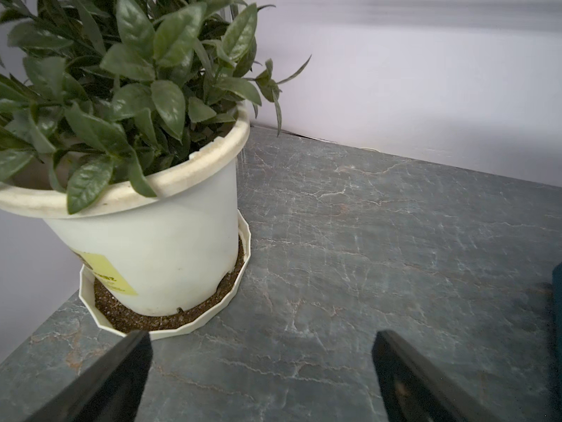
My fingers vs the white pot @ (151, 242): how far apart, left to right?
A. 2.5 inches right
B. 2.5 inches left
B
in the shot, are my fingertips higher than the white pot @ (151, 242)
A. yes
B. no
B
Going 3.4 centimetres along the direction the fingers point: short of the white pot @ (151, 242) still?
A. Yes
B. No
A
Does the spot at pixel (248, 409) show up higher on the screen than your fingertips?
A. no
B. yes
A
